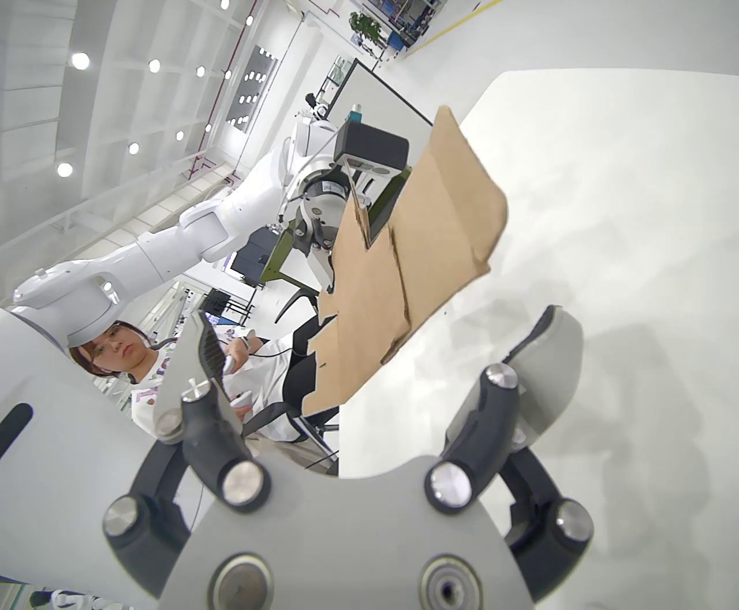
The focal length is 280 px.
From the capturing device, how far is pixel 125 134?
4.125 metres

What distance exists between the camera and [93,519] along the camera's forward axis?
0.940 feet

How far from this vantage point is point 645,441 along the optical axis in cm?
14.9

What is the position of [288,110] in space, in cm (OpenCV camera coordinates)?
(-151.9, -349.6, 530.7)

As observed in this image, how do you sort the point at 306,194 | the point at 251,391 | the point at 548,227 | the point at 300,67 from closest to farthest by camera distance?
the point at 548,227, the point at 306,194, the point at 251,391, the point at 300,67

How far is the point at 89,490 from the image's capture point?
0.294m

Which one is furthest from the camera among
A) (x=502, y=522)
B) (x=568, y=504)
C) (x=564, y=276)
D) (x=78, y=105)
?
(x=78, y=105)

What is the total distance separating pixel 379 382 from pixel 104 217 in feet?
20.169

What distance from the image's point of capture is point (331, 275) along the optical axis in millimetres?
277

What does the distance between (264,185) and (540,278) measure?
0.378 m

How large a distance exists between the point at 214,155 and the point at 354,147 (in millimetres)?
7191

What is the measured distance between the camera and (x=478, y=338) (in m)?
0.297

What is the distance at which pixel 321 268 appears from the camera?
28.2cm

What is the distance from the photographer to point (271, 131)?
5.502m

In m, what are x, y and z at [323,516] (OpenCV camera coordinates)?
(-0.009, 0.047, 0.053)

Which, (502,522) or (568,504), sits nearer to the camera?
(568,504)

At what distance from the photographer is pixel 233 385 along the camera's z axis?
85.2cm

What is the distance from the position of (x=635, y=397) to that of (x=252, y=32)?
720.6cm

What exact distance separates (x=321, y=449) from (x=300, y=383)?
252 millimetres

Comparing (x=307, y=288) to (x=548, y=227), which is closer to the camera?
(x=548, y=227)

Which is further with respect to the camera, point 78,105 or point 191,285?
point 191,285

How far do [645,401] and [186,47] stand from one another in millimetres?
6610

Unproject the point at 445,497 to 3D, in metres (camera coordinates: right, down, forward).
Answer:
(0.016, 0.043, 0.054)
